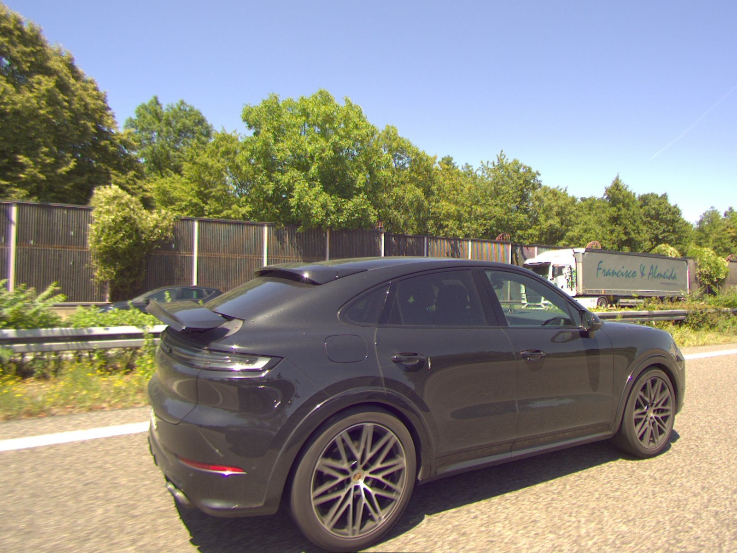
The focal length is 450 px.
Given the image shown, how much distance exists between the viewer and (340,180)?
29198 millimetres

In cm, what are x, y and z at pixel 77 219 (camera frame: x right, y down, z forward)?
(-1448, -275, 2321)

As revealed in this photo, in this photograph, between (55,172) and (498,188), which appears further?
(498,188)

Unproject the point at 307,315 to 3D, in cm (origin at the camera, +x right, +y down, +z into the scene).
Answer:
(-34, 21, 256)

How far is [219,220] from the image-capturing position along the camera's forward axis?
27350 millimetres

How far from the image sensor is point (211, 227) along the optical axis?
27194 millimetres

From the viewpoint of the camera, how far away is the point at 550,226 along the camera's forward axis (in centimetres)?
4629

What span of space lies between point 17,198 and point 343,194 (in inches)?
667

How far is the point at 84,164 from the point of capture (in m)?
25.9

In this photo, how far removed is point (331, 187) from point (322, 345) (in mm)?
27326

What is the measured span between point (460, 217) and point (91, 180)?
1000 inches

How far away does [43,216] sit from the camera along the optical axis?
2267 centimetres

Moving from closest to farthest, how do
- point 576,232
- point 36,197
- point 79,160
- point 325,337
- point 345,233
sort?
point 325,337 < point 36,197 < point 79,160 < point 345,233 < point 576,232

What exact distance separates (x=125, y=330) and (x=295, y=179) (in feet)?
87.7

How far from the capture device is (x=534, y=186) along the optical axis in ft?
141

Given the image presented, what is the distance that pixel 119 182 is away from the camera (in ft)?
89.3

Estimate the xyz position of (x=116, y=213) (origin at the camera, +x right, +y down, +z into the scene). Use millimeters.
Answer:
(-12610, -3027, 23233)

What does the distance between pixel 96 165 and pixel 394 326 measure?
95.0 feet

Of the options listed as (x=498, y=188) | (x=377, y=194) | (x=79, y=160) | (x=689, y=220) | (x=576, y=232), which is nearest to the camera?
(x=79, y=160)

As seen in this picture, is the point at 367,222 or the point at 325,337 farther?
the point at 367,222

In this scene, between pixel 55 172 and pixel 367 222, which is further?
pixel 367 222

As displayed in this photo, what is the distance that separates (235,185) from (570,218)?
35593 millimetres

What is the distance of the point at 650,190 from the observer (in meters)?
55.7
